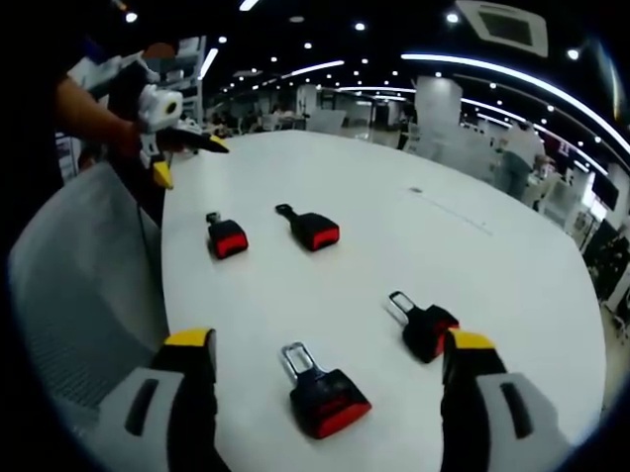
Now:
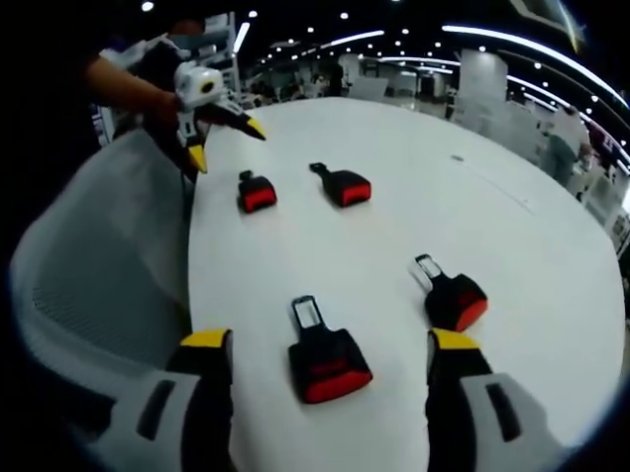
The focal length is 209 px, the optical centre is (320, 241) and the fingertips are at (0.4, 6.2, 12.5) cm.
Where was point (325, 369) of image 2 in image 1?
[329, 405]
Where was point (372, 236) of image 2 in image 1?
[345, 277]
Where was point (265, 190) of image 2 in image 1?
[237, 235]
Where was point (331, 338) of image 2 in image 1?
[327, 379]
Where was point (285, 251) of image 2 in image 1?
[264, 298]
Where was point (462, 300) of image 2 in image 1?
[436, 329]
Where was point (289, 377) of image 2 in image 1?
[295, 419]
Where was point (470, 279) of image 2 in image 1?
[441, 309]
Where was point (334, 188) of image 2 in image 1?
[303, 233]
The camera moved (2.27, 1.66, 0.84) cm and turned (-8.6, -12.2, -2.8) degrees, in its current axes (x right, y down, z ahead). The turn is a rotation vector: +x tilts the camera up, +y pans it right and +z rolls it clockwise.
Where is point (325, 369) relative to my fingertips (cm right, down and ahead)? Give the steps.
Match in image 1: (329, 405)
Lens distortion: large, but it mostly cancels out here
Corrected for the turn = (329, 405) rotated by (8.6, 12.2, 2.8) degrees = (365, 364)
Shift in x = 365 − 325 = 40 px
Pixels from centre = 365 − 320 = 45 px
Depth = (focal length × move right − pixels from centre × move ahead) / shift = (209 × 2.27 − 45 × 0.84) / 40 = (474.43 − 37.8) / 40 = 436.63 / 40 = 10.9 cm
Right of the camera ≈ 0.3 cm
Down from the camera ≈ 7.7 cm
Offset = (right, down, depth) − fingertips = (0.3, 7.7, 10.9) − (0.4, 6.2, 12.5) = (-0.1, 1.5, -1.6) cm
Between the fingers? maybe
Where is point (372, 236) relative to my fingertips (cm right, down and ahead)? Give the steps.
Match in image 1: (345, 277)
Lens distortion: small
Corrected for the turn = (345, 277) rotated by (8.6, 12.2, 2.8) degrees = (390, 248)
Shift in x = 390 − 372 = 18 px
Pixels from centre = 390 − 320 = 70 px
Depth = (focal length × move right − pixels from centre × move ahead) / shift = (209 × 2.27 − 70 × 0.84) / 18 = (474.43 − 58.8) / 18 = 415.63 / 18 = 23.1 cm
Right of the camera ≈ 5.9 cm
Down from the camera ≈ -0.6 cm
Offset = (right, down, depth) − fingertips = (5.9, -0.6, 23.1) − (0.4, 6.2, 12.5) = (5.5, -6.8, 10.6) cm
Between the fingers? no
